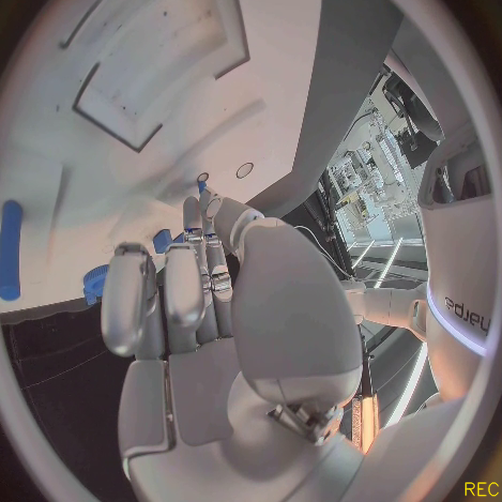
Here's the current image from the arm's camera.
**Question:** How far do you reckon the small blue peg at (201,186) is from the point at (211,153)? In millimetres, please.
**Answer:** 26

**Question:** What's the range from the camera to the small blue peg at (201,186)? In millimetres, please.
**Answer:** 122

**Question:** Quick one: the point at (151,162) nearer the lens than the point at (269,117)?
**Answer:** Yes

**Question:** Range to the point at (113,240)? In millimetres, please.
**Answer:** 109

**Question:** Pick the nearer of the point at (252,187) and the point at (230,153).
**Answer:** point at (230,153)

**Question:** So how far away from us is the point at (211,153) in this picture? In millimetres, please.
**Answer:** 107

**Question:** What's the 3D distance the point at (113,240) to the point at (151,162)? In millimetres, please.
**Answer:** 89

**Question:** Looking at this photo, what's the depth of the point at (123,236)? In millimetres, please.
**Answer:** 117

